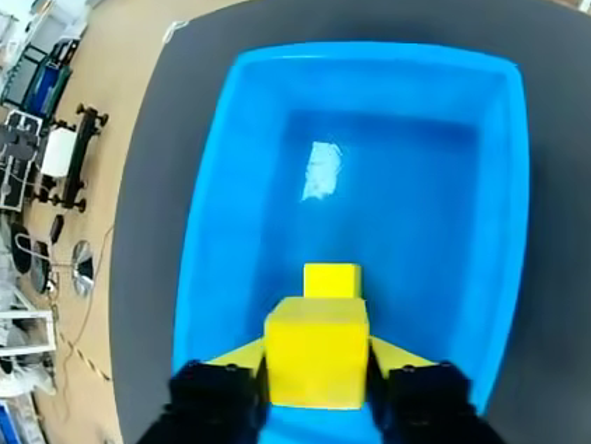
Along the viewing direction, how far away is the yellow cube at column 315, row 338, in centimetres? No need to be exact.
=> 9
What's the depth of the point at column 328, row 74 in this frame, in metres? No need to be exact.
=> 0.16
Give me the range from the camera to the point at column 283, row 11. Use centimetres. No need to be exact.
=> 25
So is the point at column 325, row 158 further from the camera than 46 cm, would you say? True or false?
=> False
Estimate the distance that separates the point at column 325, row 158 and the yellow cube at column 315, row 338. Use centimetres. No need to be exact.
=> 14
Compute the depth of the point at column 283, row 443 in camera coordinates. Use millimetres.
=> 124
